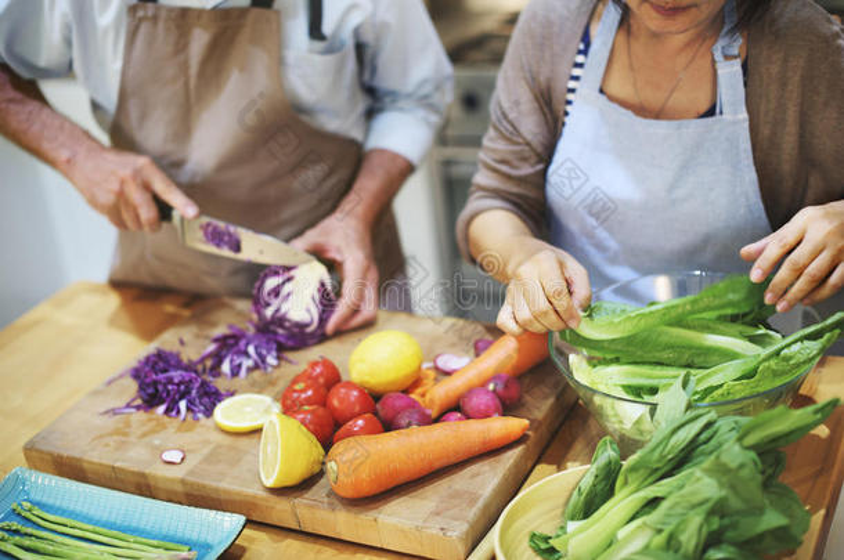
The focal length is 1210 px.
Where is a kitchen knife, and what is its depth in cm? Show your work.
Location: (231, 239)
Endpoints: (161, 217), (314, 260)
Size in the image = √((314 - 161)² + (260 - 217)²) = 159 px
True size ≈ 18.7 cm
Depth = focal length × true size / size in the image = 1210 × 18.7 / 159 = 142.3 cm
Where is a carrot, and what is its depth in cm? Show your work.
Location: (413, 452)
Endpoints: (328, 474), (529, 422)
Size in the image = √((529 - 328)² + (474 - 422)²) = 208 px
True size ≈ 19.2 cm
Depth = focal length × true size / size in the image = 1210 × 19.2 / 208 = 111.7 cm
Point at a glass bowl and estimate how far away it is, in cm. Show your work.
Location: (639, 412)
Endpoints: (570, 382), (819, 318)
Size in the image = √((819 - 570)² + (382 - 318)²) = 257 px
True size ≈ 23.6 cm
Depth = focal length × true size / size in the image = 1210 × 23.6 / 257 = 111.1 cm
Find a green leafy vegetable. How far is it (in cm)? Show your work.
Location: (675, 309)
Endpoints: (577, 332), (764, 289)
Size in the image = √((764 - 577)² + (332 - 289)²) = 192 px
True size ≈ 18.3 cm
Depth = focal length × true size / size in the image = 1210 × 18.3 / 192 = 115.3 cm
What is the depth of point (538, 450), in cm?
119.4
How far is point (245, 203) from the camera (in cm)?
153.8
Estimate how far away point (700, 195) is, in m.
1.259
